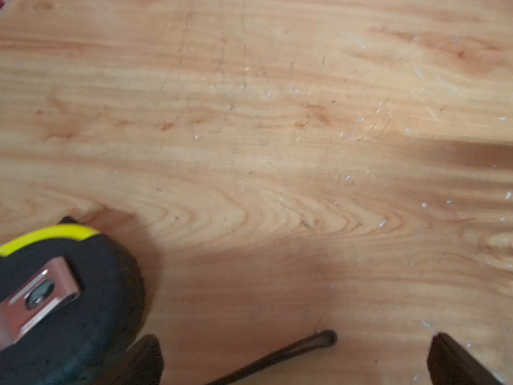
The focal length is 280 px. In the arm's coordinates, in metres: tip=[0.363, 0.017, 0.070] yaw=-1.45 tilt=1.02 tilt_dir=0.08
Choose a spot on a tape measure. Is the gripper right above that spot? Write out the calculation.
Tape measure: pixel (37, 320)
Going straight down, the gripper lands at: (286, 355)
Gap right in the picture ≈ -0.101 m
Gap up in the picture ≈ 0.010 m
Picture right, in the arm's axes = (cos(yaw), sin(yaw)) = (cos(-1.45), sin(-1.45)) = (0.121, -0.993)
Picture up, in the arm's axes = (-sin(yaw), cos(yaw)) = (0.993, 0.121)
Move = gap right × picture right + gap up × picture up = -0.101 × (0.121, -0.993) + 0.010 × (0.993, 0.121) = (-0.002, 0.102) m
Target = tip + move = (0.363, 0.017) + (-0.002, 0.102) = (0.361, 0.119) m
Length of the move = √((-0.002)² + 0.102²) = 0.102 m
Lined up (within 0.02 m)? 0.102 ≥ 0.02, so no
